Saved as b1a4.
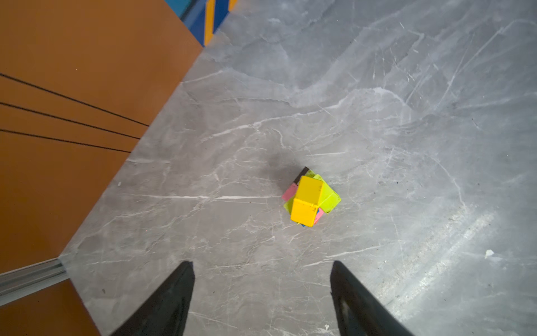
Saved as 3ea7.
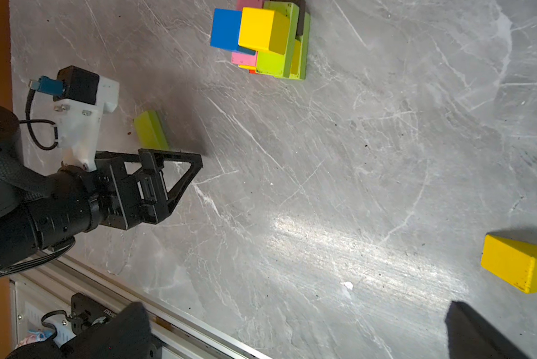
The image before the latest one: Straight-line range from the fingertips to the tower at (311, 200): 13.5cm.
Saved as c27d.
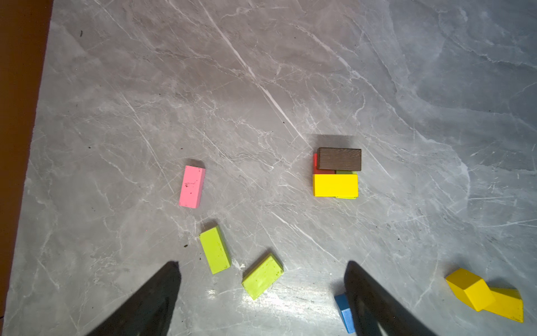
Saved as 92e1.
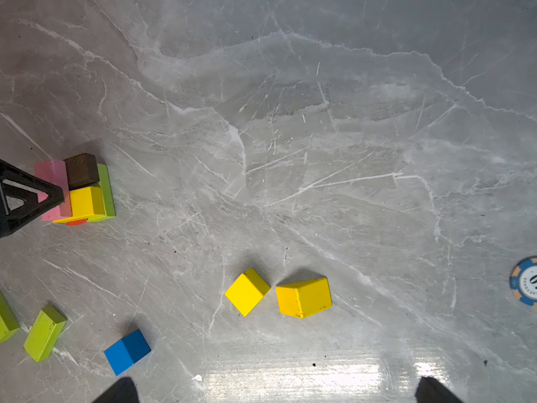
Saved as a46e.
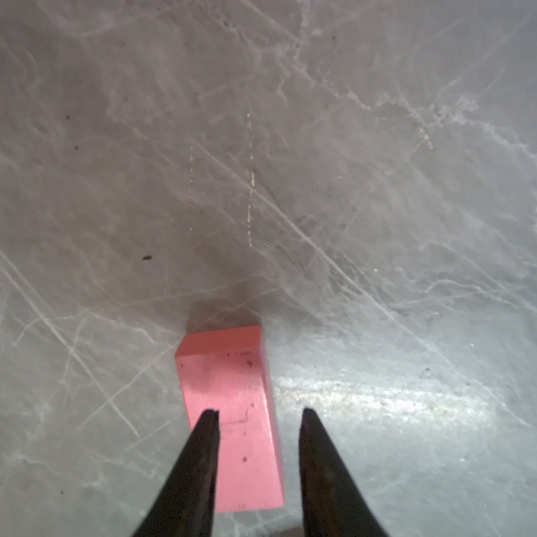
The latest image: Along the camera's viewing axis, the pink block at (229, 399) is 10.8cm out.
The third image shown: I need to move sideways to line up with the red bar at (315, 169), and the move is 8.6cm to the right.
